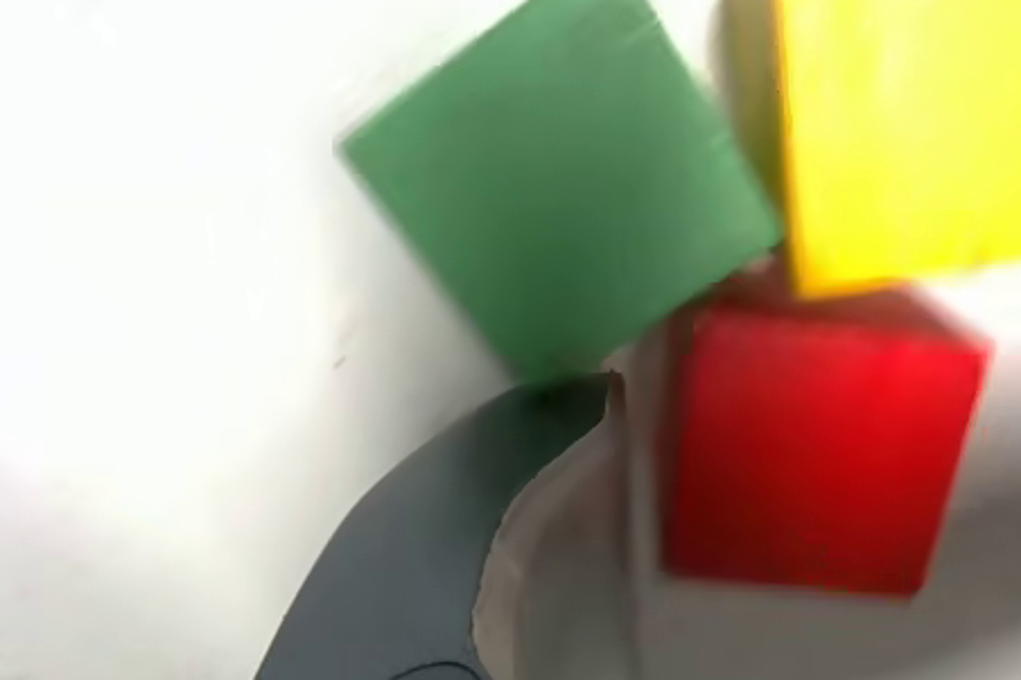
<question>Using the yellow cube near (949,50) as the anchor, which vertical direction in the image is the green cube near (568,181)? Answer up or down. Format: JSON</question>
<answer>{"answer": "down"}</answer>
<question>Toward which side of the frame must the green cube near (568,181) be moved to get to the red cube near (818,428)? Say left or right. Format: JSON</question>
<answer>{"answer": "right"}</answer>
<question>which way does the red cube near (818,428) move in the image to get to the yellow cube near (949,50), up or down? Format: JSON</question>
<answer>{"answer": "up"}</answer>
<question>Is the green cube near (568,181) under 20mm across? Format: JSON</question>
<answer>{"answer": false}</answer>
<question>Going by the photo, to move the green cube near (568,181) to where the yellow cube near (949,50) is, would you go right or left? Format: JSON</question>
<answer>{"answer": "right"}</answer>
